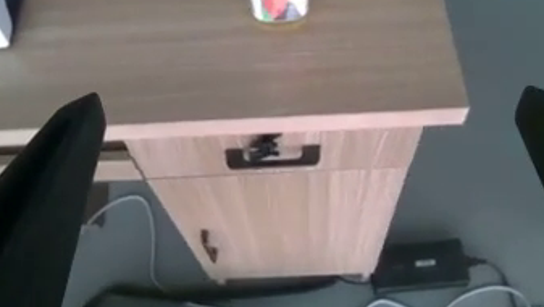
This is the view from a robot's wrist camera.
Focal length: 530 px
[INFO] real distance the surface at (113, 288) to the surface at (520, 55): 48.5 inches
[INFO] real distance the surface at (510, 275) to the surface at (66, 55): 40.5 inches
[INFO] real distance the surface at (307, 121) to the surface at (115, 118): 7.6 inches
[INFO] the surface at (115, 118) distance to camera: 20.8 inches
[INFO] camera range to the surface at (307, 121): 20.8 inches
